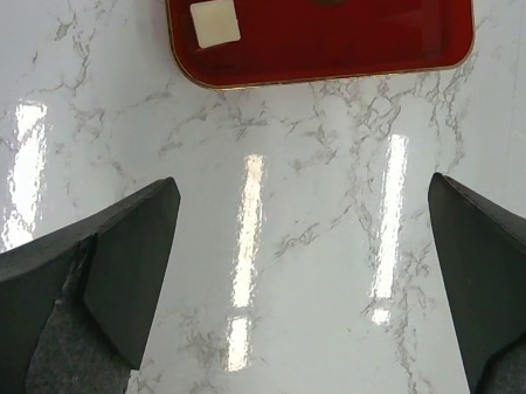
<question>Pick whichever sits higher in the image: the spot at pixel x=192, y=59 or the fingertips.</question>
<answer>The spot at pixel x=192, y=59.</answer>
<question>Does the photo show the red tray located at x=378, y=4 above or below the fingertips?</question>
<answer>Above.</answer>
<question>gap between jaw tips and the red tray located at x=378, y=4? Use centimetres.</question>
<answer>24.2cm.</answer>
